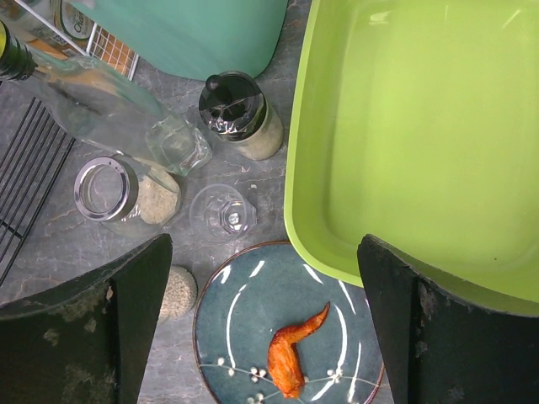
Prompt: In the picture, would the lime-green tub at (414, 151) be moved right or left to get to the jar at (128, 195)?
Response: Left

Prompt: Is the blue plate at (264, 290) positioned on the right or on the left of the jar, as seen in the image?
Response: Right

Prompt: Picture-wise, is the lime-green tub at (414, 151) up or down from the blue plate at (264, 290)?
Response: Up

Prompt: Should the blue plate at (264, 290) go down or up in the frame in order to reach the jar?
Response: Up

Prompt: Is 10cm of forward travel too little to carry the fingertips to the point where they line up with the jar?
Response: Yes

